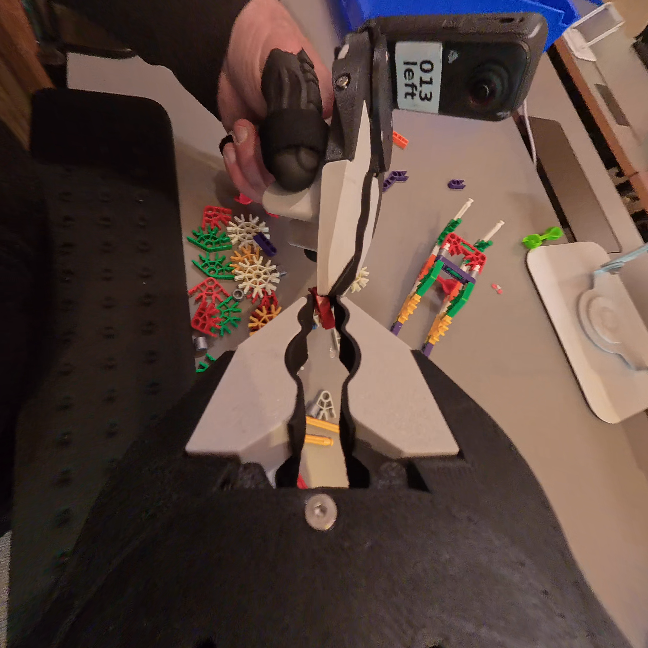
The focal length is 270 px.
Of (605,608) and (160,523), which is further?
(605,608)

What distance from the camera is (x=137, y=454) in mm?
62

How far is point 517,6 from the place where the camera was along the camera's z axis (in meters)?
0.330

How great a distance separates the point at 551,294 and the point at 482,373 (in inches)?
6.28

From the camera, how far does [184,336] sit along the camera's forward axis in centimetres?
20.7

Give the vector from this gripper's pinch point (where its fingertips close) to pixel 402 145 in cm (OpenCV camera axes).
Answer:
(9.9, -21.1, 19.2)

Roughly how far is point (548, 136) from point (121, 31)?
1.942 ft

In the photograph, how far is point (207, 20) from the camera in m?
0.159

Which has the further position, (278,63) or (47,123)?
(47,123)

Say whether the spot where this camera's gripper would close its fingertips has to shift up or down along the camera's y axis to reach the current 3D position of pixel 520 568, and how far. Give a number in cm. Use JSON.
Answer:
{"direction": "down", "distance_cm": 5.3}

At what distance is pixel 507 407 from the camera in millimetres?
283

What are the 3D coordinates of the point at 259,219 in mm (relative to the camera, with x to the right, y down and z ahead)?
(-63, -102, 264)

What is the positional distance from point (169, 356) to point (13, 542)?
0.396 feet

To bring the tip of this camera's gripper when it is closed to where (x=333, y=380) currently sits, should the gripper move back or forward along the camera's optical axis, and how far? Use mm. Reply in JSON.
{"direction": "forward", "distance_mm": 90}

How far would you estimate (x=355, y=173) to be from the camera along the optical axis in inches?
5.38

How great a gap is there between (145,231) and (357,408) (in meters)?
0.226

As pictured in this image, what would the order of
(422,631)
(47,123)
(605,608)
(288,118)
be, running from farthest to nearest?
(605,608) > (47,123) > (288,118) > (422,631)

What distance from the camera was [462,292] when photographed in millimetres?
261

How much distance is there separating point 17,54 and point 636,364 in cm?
96.4

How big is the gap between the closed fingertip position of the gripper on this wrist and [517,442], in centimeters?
26.6

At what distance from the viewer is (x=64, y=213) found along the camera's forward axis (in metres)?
0.199

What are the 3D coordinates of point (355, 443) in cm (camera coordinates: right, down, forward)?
(0.9, 3.2, 7.3)

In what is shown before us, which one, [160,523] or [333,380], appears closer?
[160,523]

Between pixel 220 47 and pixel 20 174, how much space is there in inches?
5.81

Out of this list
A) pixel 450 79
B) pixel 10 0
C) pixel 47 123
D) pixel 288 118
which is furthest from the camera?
pixel 10 0

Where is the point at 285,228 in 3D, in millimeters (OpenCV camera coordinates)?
(-38, -95, 271)

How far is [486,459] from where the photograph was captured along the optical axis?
0.204 ft
